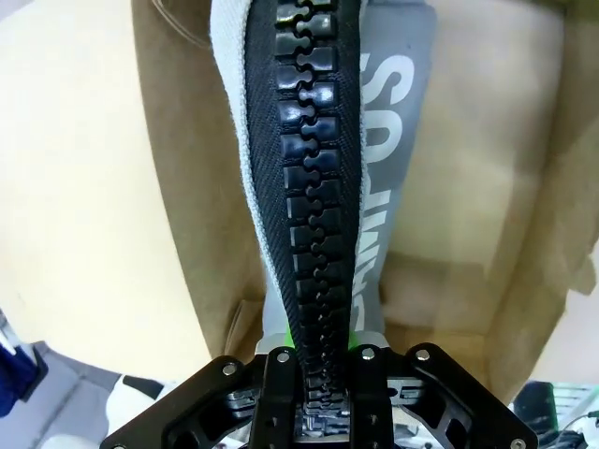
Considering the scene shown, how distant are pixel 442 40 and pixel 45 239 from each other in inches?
9.83

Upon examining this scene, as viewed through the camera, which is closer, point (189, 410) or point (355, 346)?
point (189, 410)

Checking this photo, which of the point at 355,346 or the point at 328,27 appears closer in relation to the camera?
the point at 328,27

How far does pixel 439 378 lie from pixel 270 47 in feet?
0.33

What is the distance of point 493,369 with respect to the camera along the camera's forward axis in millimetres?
188

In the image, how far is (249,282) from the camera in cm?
23.7

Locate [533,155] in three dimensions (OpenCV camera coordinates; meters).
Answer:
(0.132, -0.043, 0.157)

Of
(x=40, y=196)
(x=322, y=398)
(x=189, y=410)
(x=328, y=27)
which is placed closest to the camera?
(x=328, y=27)

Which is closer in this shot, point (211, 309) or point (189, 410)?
point (189, 410)

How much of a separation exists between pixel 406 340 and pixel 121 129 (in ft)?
0.76

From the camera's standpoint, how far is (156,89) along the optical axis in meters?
0.12

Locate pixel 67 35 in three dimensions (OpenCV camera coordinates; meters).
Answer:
(-0.098, -0.083, 0.102)

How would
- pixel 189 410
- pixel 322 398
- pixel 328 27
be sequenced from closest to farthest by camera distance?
1. pixel 328 27
2. pixel 189 410
3. pixel 322 398

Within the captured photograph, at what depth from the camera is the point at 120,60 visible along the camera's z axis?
108 millimetres

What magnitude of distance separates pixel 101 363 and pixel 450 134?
0.951 ft

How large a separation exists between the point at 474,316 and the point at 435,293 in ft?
0.13

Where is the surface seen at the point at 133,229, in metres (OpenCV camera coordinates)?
(-0.081, -0.002, 0.153)

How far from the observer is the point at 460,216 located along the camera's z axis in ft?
0.63

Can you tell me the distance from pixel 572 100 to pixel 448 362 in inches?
5.39

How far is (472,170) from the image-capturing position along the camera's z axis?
175 millimetres

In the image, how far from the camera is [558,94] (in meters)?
0.13

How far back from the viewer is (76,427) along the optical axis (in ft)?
8.27

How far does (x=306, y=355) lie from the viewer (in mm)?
100
